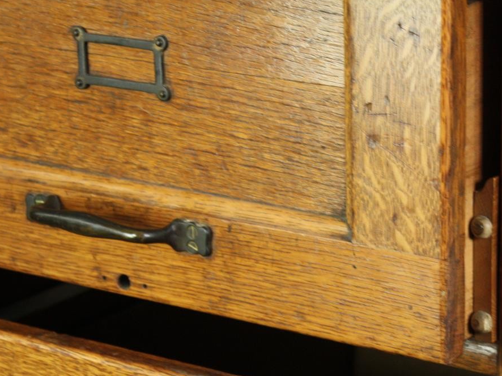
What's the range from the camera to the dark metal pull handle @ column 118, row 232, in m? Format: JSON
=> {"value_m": 1.096}
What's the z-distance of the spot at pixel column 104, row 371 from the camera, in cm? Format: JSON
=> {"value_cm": 109.1}
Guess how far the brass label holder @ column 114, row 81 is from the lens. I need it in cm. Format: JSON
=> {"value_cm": 110.0}
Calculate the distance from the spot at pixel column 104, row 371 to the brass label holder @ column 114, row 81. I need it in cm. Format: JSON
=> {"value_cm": 18.1}
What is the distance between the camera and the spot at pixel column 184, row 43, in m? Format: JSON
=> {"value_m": 1.070}
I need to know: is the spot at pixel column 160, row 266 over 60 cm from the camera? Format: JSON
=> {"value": true}
